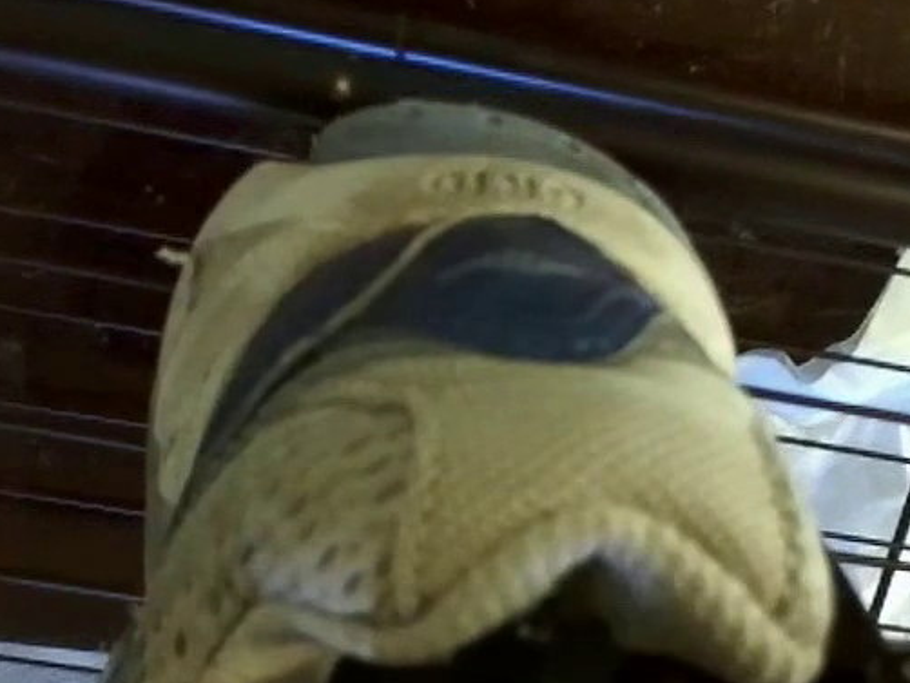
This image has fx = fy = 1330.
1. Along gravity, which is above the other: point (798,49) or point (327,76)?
point (327,76)
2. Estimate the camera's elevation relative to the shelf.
0.543 m
